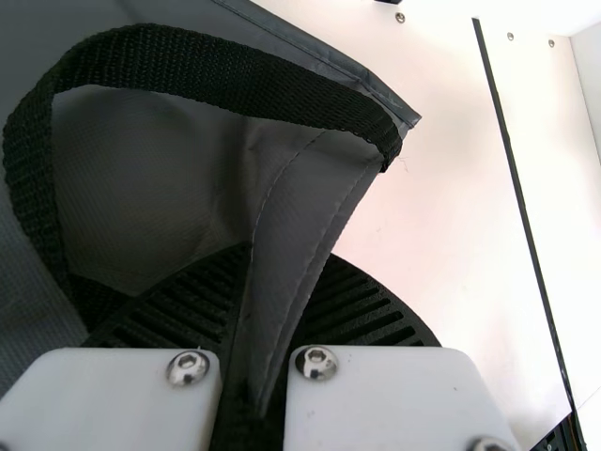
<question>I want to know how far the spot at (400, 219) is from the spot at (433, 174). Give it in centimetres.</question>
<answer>approx. 8.3cm</answer>
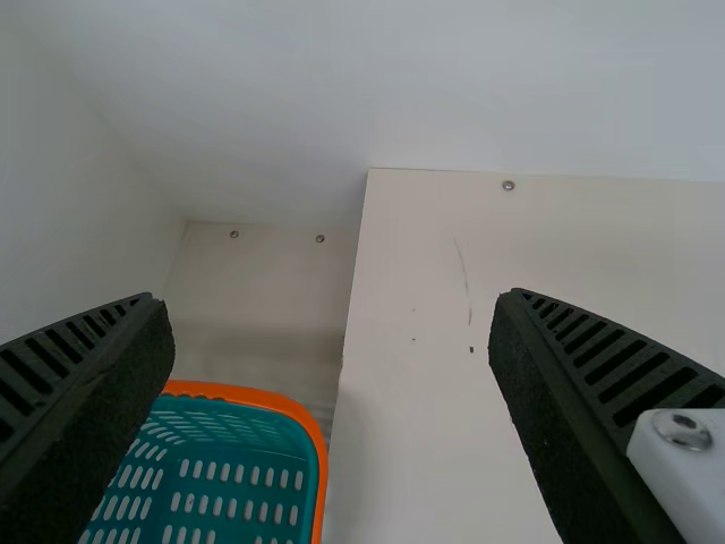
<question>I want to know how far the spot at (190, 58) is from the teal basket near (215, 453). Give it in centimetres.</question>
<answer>approx. 45.7cm</answer>
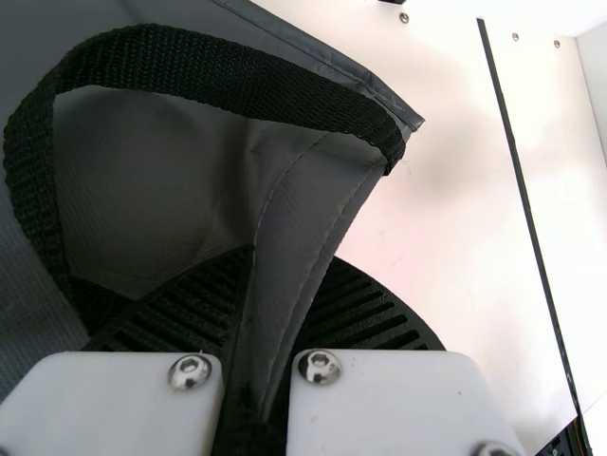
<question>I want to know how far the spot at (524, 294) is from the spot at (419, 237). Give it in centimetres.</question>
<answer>approx. 20.7cm</answer>
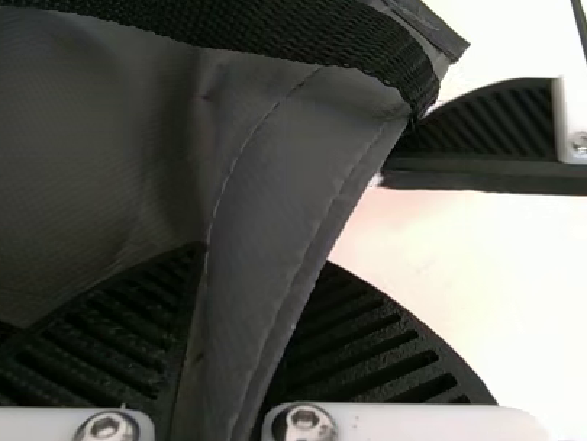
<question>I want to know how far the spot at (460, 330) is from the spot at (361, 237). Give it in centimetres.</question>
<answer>approx. 10.7cm</answer>
